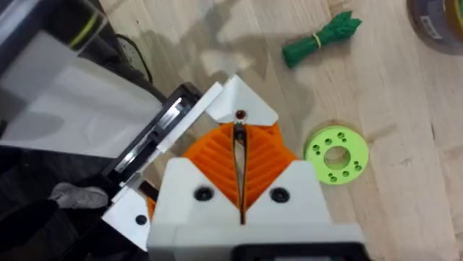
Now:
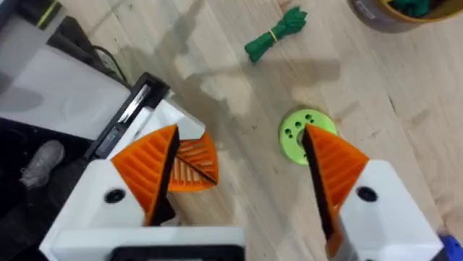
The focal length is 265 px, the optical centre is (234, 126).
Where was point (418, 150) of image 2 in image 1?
[450, 183]
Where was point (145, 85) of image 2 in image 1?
[179, 99]
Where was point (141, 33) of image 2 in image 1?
[167, 18]
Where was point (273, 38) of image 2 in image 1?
[317, 45]
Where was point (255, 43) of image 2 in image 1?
[295, 47]
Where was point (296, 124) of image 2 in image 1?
[326, 141]
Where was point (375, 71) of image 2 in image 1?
[421, 94]
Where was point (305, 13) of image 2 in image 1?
[359, 21]
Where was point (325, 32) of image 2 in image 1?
[375, 43]
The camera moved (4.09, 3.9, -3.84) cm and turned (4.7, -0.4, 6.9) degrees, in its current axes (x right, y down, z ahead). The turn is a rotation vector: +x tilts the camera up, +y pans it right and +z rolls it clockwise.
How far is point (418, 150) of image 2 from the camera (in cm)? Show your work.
In image 1: (450, 183)
Lens distortion: small
With the camera's turn undone = (450, 183) rotated by (-4.7, 0.4, -6.9) degrees = (464, 179)
Shift in x = 464 - 418 = 46 px
Pixels from centre = 464 - 234 = 230 px
Depth = (focal length * move right - pixels from centre * move ahead) / shift = (265 * 4.09 - 230 * (-3.84)) / 46 = (1083.85 - (-883.2)) / 46 = 1967.05 / 46 = 42.8 cm
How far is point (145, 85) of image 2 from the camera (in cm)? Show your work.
In image 1: (179, 99)
Lens distortion: small
With the camera's turn undone = (179, 99) rotated by (-4.7, 0.4, -6.9) degrees = (180, 127)
Shift in y = 127 - 85 = 42 px
Pixels from centre = 127 - 126 = 1 px
Depth = (focal length * move down - pixels from centre * move ahead) / shift = (265 * 3.9 - 1 * (-3.84)) / 42 = (1033.5 - (-3.84)) / 42 = 1037.34 / 42 = 24.7 cm
